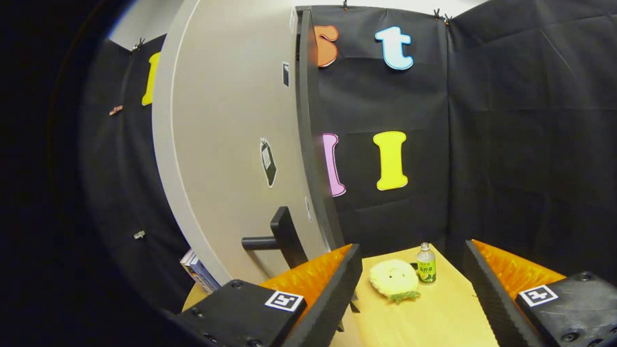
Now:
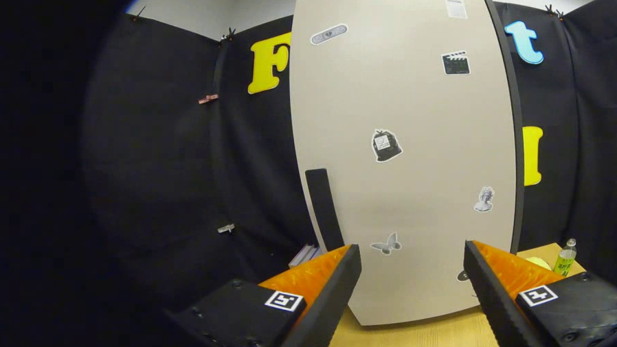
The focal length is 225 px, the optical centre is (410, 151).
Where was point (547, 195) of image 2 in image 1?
[418, 197]
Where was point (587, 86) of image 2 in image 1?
[459, 90]
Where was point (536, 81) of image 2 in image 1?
[403, 86]
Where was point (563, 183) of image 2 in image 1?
[435, 185]
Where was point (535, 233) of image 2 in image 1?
[411, 234]
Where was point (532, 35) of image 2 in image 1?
[406, 40]
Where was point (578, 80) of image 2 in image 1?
[452, 84]
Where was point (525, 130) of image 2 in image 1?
[383, 135]
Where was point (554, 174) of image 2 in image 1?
[424, 177]
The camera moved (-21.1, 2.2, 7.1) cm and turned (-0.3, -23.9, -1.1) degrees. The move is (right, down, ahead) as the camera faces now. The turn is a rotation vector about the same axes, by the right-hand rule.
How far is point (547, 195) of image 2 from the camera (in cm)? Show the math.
Same point in image 1: (418, 197)
Lens distortion: too large to triangulate
Depth: about 101.5 cm
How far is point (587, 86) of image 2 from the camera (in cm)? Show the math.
Same point in image 1: (459, 90)
Lens distortion: too large to triangulate
Depth: about 85.5 cm
